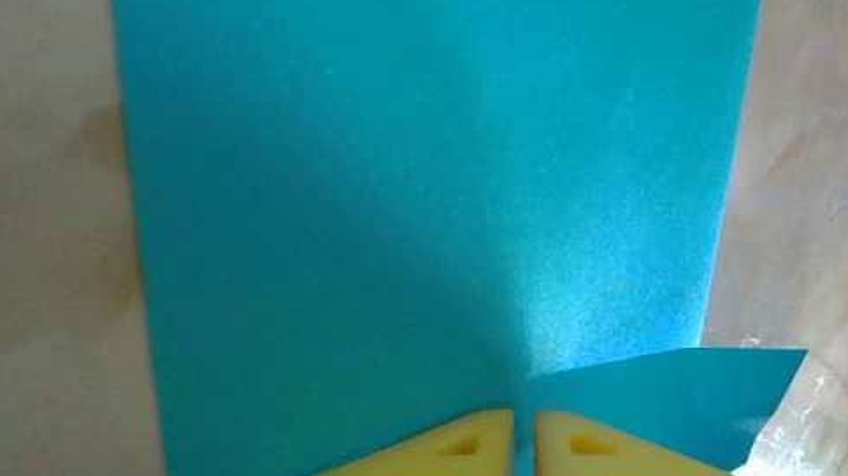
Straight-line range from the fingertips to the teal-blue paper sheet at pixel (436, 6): 2.3 in.
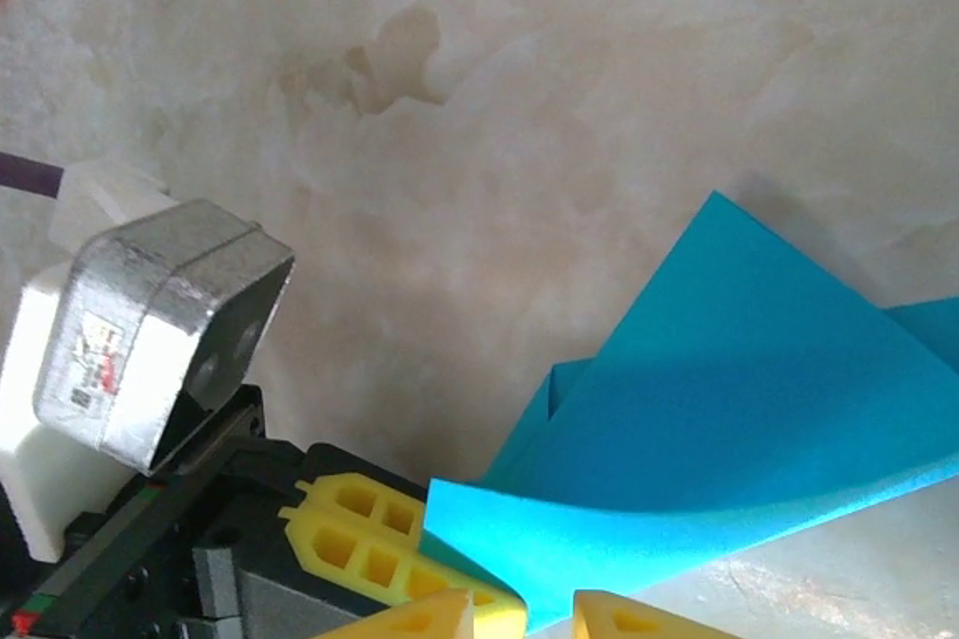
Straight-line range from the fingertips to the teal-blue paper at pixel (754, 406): 2.4 in.
